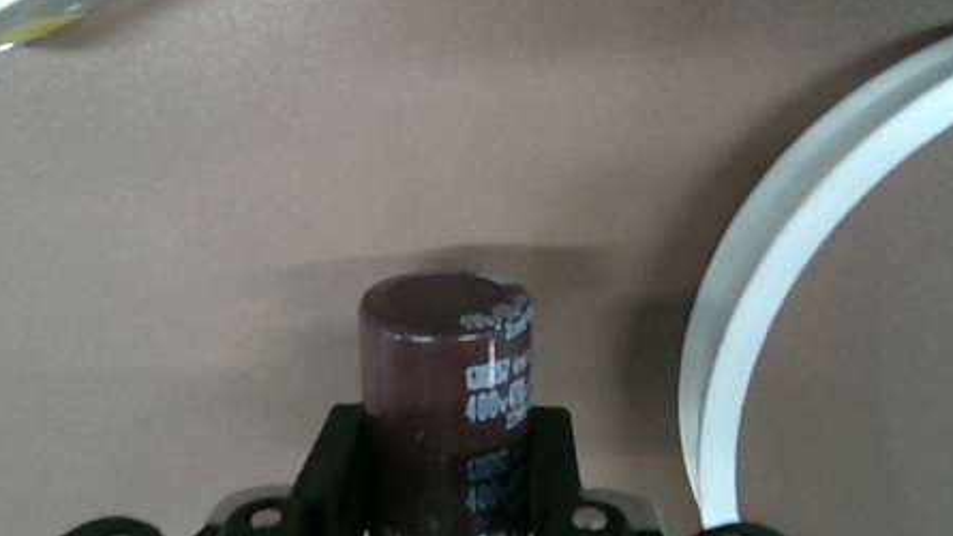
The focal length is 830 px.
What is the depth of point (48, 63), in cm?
16.5
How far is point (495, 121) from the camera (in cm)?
16.5
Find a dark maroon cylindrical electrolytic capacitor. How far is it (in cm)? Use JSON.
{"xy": [442, 337], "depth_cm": 13.4}
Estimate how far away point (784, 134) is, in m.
0.16
